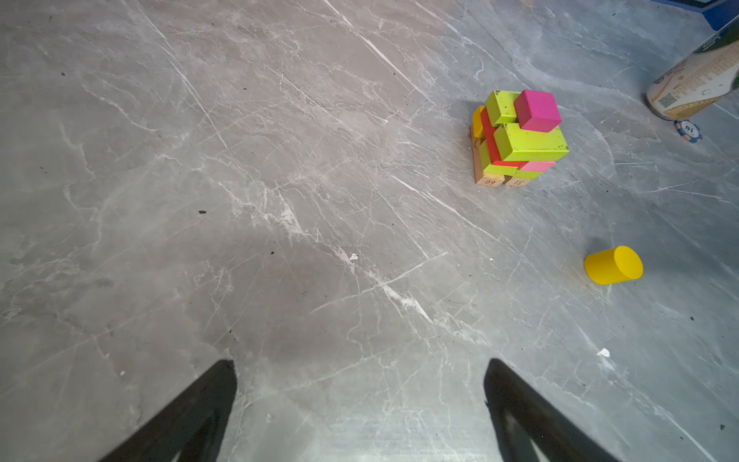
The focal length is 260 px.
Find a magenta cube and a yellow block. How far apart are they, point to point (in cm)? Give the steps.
Magenta cube: at (537, 111), depth ≈ 22.8 cm
Yellow block: at (614, 265), depth ≈ 24.3 cm
Difference in the image plane ≈ 15.3 cm
Depth difference = 24.3 - 22.8 = 1.5 cm
Straight-line distance = √(difference in the image plane² + depth difference²) = √(15.3² + 1.5²) = 15.4 cm
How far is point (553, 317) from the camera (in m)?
0.245
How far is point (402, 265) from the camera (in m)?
0.239
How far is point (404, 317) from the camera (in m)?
0.224
